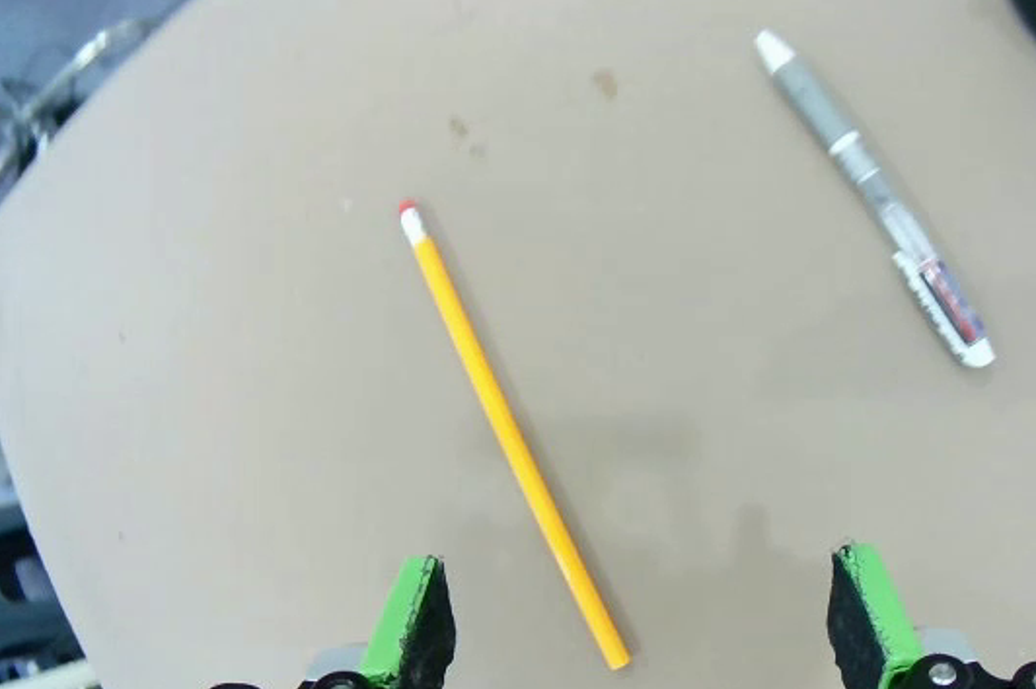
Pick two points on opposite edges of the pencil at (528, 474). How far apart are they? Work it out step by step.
True size ≈ 18.7 cm
Edge pixels: (401, 204), (621, 669)
Size in the image = √((621 − 401)² + (669 − 204)²) = 514 px
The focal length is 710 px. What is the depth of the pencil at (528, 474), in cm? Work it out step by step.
Depth = focal length × true size / size in the image = 710 × 18.7 / 514 = 25.8 cm
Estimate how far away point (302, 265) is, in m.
0.261
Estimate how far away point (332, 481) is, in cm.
25.6
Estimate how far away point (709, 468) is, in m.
0.237
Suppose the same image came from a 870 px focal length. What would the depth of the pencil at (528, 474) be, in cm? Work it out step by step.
Depth = focal length × true size / size in the image = 870 × 18.7 / 514 = 31.7 cm
